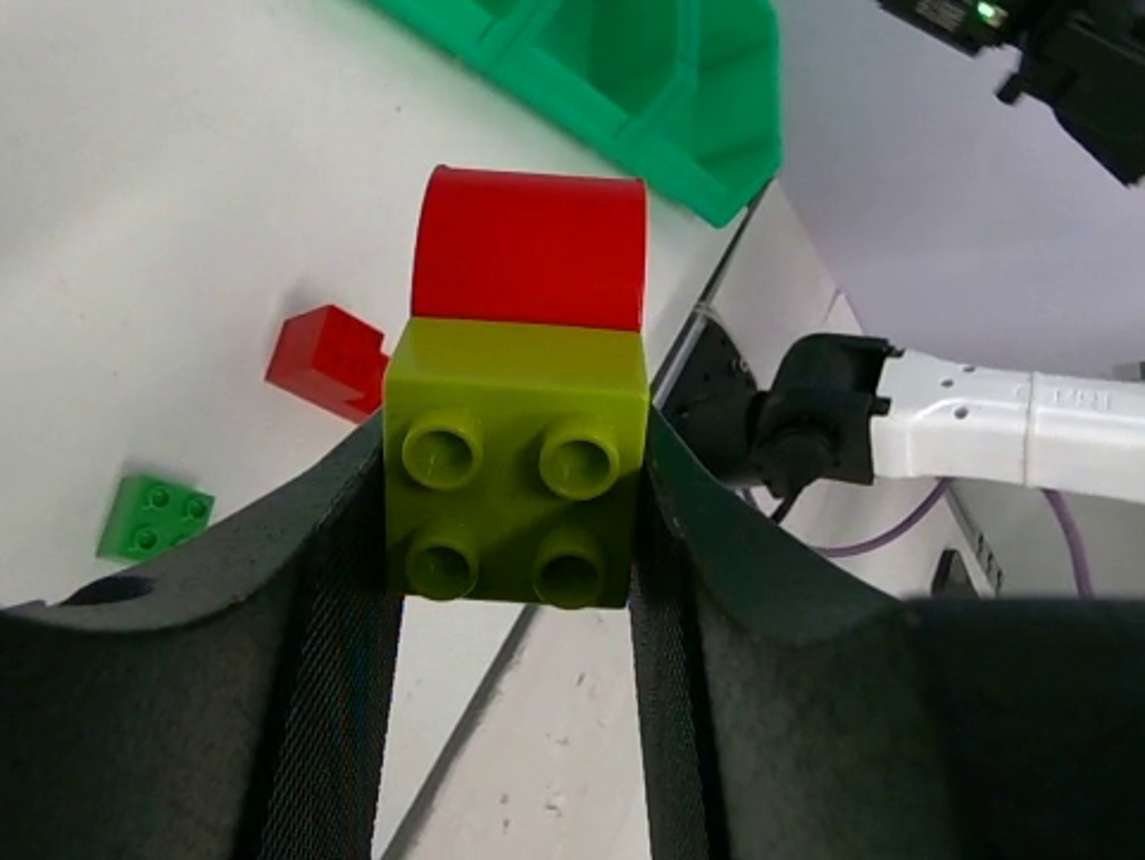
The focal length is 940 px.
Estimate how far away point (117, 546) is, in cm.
34.4
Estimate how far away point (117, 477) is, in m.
0.363
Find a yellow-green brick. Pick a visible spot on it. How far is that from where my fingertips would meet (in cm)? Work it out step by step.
Where the fingertips would meet: at (519, 412), depth ≈ 14.9 cm
Yellow-green brick: at (512, 463), depth ≈ 11.7 cm
Forward = object depth − fingertip depth = 11.7 − 14.9 = -3.2 cm
Right of the fingertips ≈ 0.0 cm
Down from the fingertips ≈ 0.3 cm
Distance = √(forward² + right² + down²) = √((-3.2)² + 0.0² + 0.3²) = 3.2 cm
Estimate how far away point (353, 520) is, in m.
0.100
